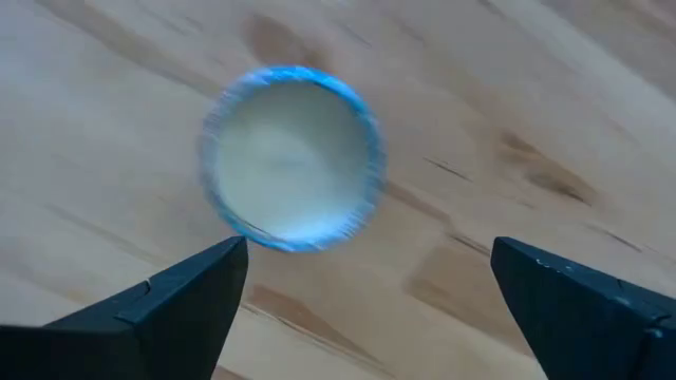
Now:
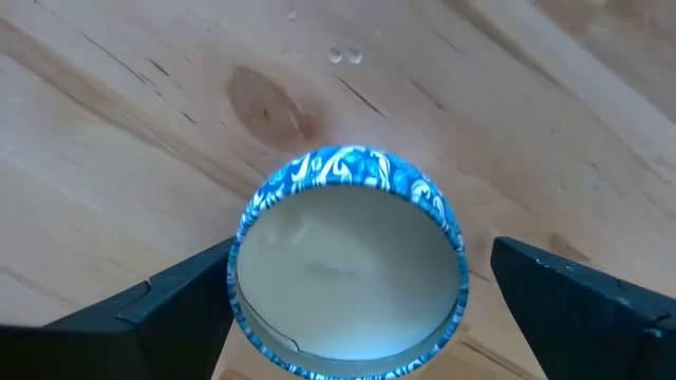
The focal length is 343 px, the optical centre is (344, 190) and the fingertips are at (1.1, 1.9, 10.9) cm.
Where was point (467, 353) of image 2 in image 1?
[454, 243]
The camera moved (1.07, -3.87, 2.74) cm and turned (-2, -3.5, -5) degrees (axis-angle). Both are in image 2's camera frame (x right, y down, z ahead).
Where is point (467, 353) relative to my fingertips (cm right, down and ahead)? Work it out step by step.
Match in image 1: (454, 243)
Lens distortion: small
Corrected for the turn = (454, 243) rotated by (2, 3.5, 5) degrees = (472, 242)
Shift in y = 242 - 353 = -111 px
Pixels from centre = 242 - 190 = 52 px
Depth = (focal length * move down - pixels from centre * move ahead) / shift = (343 * (-3.87) - 52 * 2.74) / (-111) = (-1327.41 - 142.48) / (-111) = -1469.89 / (-111) = 13.2 cm
Right of the camera = (x - centre x) * depth / focal length = (467 - 344) * 13.2 / 343 = 4.7 cm
Down from the camera = (y - centre y) * depth / focal length = (353 - 190) * 13.2 / 343 = 6.3 cm
Offset = (right, down, depth) - fingertips = (4.7, 6.3, 13.2) - (1.1, 1.9, 10.9) = (3.6, 4.4, 2.3) cm
Would closing now pinch that exact spot? no
